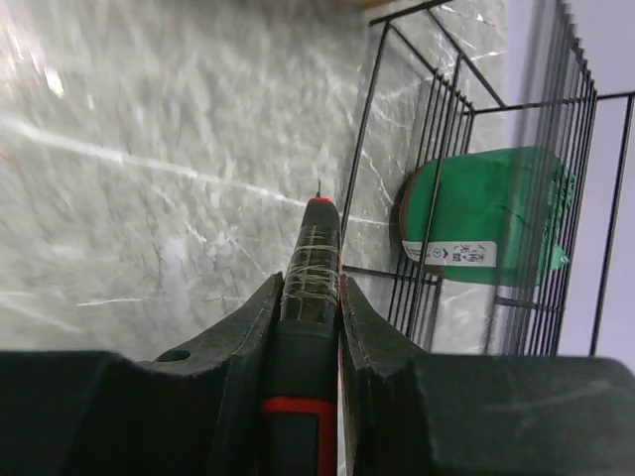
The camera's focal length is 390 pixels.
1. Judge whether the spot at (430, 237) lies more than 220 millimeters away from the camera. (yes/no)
yes
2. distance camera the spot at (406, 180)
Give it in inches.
Somewhere near 15.9 inches.
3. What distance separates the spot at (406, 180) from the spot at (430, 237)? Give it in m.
Approximately 0.086 meters.
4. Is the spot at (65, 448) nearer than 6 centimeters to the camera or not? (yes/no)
yes
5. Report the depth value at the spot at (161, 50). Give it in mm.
The camera is 210 millimeters from the spot at (161, 50).
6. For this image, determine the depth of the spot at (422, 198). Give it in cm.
Maybe 35.4 centimeters.
